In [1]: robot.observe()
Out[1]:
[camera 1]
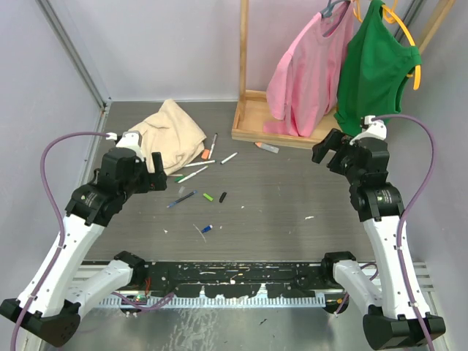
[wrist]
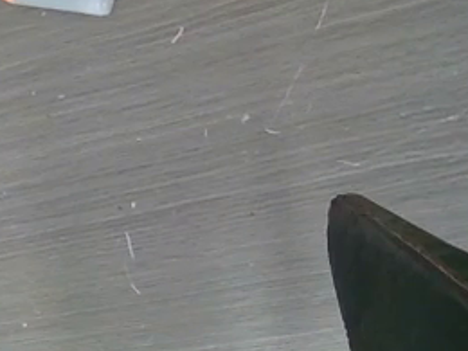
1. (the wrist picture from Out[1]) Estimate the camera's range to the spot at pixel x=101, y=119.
It's 0.453 m away.
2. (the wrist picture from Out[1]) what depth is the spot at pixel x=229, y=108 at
Close to 0.436 m.
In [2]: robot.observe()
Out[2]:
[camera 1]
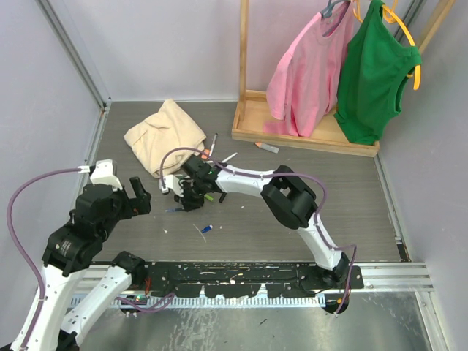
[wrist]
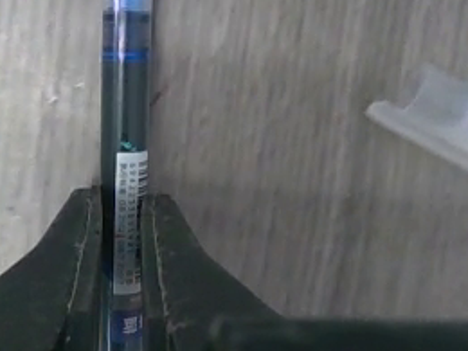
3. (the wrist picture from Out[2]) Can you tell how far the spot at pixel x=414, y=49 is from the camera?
I'd estimate 0.149 m.
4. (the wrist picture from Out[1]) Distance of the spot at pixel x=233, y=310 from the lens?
Depth: 0.415 m.
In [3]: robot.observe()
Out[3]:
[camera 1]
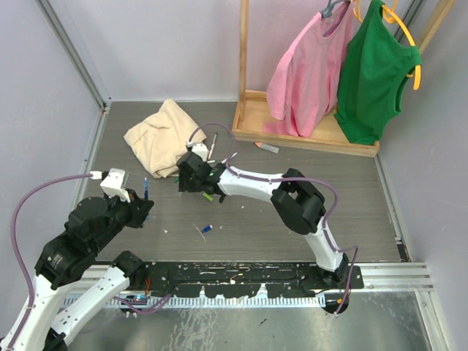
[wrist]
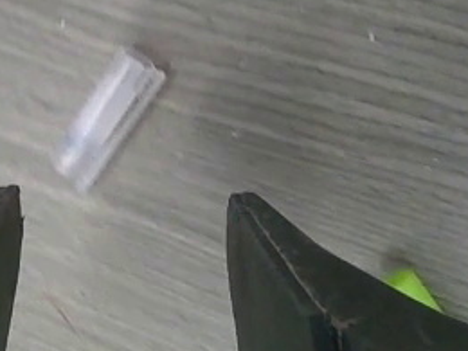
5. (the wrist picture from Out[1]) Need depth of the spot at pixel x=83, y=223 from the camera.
The camera is 0.444 m from the spot at pixel x=83, y=223.
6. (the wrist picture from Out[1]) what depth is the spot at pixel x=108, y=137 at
0.450 m.
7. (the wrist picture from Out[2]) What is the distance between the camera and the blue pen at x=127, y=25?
About 0.137 m from the camera.
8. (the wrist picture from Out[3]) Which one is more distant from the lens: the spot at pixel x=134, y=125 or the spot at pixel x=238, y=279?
Probably the spot at pixel x=134, y=125.
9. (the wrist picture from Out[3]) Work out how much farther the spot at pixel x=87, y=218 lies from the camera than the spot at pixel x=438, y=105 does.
It's 0.031 m deeper.
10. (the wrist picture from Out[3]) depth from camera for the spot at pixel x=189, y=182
I'd estimate 0.197 m.
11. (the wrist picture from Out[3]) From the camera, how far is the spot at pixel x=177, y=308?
I'd say 0.208 m.
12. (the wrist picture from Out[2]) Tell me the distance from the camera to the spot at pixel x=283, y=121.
The depth is 0.150 m.
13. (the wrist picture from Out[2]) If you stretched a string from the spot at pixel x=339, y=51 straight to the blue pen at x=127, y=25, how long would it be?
About 0.044 m, straight-line.
